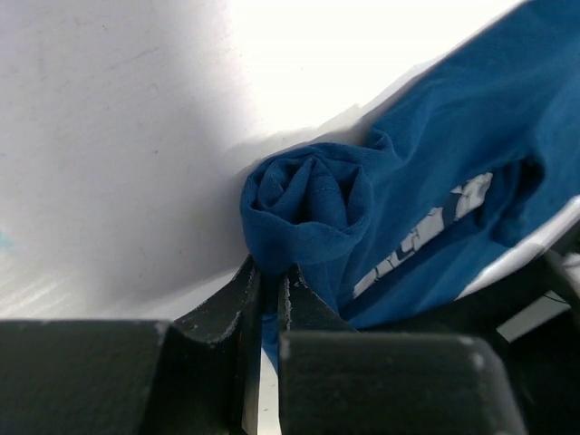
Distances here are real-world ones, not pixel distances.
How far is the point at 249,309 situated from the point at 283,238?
0.147 ft

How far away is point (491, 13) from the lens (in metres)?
0.164

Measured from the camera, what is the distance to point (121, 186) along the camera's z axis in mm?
105

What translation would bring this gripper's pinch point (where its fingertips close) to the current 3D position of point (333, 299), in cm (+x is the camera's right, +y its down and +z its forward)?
(2.9, 2.3, 3.1)

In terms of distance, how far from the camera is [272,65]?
0.373ft

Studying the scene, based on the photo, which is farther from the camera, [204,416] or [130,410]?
[204,416]

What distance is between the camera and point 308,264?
0.465 feet

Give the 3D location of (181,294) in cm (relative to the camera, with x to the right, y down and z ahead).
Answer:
(-4.2, 3.0, 14.0)

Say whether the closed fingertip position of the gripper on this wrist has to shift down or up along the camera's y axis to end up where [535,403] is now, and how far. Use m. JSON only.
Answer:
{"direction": "down", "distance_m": 0.068}

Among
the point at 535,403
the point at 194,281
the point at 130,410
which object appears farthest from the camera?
the point at 535,403

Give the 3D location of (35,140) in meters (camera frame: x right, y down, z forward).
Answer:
(-0.063, -0.020, 0.087)

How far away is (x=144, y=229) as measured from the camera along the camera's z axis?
0.381 feet

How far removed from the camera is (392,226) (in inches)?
7.55

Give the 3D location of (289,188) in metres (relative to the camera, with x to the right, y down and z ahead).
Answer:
(0.000, -0.012, 0.134)

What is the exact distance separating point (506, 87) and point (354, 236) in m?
0.120

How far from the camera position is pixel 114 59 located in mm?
88

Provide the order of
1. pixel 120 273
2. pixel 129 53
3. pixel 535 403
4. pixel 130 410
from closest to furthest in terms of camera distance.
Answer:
pixel 130 410 < pixel 129 53 < pixel 120 273 < pixel 535 403

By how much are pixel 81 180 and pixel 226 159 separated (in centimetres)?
4.4

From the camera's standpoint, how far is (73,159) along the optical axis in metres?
0.094

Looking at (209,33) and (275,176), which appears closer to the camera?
(209,33)

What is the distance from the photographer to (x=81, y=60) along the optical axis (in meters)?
0.084

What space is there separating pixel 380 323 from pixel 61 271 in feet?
0.616

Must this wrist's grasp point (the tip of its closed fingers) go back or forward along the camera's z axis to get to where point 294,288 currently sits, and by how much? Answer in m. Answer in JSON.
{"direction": "back", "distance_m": 0.047}

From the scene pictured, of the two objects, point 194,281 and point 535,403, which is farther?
point 535,403

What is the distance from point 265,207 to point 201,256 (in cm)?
3.2

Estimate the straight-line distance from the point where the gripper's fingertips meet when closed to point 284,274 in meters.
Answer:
0.032
